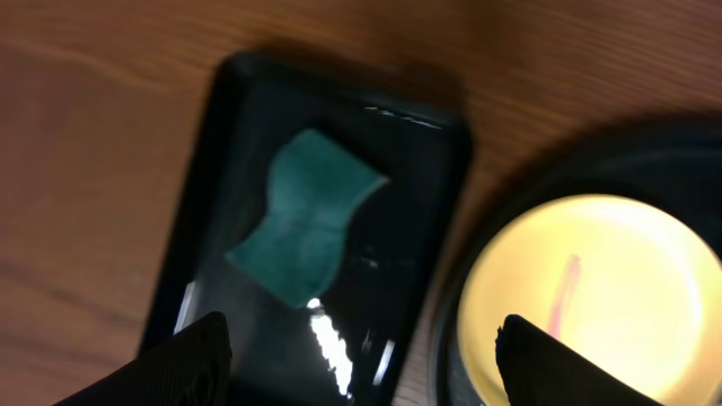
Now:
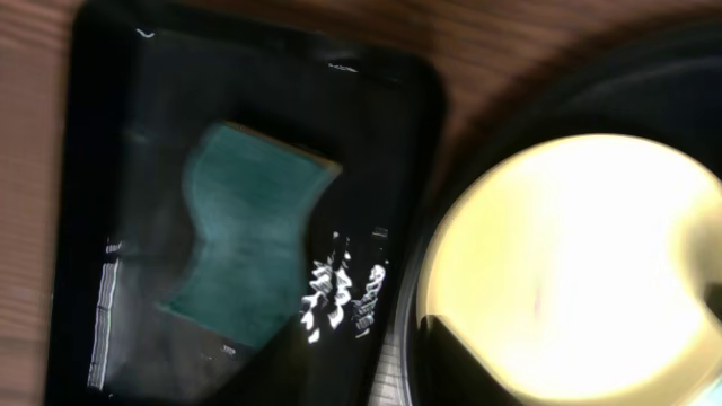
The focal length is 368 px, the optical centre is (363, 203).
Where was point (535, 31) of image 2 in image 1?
[552, 114]
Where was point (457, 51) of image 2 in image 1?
[492, 123]
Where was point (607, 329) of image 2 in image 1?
[604, 358]
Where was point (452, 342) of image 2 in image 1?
on the gripper
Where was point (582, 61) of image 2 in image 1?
[588, 139]
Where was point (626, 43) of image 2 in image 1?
[623, 129]
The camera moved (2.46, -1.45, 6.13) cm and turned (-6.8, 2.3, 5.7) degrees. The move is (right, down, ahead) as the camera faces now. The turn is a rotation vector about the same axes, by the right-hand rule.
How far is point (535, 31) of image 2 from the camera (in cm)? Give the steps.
Match in image 1: (552, 114)
Lens distortion: small
With the camera's turn undone = (552, 114) rotated by (6.8, -2.3, -5.7) degrees = (529, 50)
Disparity in y = 50 − 31 = 19 px
Pixels from centre = 50 − 203 = -153 px
Depth = (focal length × move down − pixels from centre × move ahead) ÷ disparity = (368 × (-1.45) − (-153) × 6.13) ÷ 19 = (-533.6 − (-937.89)) ÷ 19 = 404.29 ÷ 19 = 21.3 cm
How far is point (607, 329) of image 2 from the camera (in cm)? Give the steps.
Match in image 1: (604, 358)
Lens distortion: small
With the camera's turn undone = (604, 358) rotated by (6.8, -2.3, -5.7) degrees = (586, 284)
Disparity in y = 284 − 329 = -45 px
Pixels from centre = 284 − 203 = 81 px
Depth = (focal length × move down − pixels from centre × move ahead) ÷ disparity = (368 × (-1.45) − 81 × 6.13) ÷ (-45) = (-533.6 − 496.53) ÷ (-45) = -1030.13 ÷ (-45) = 22.9 cm
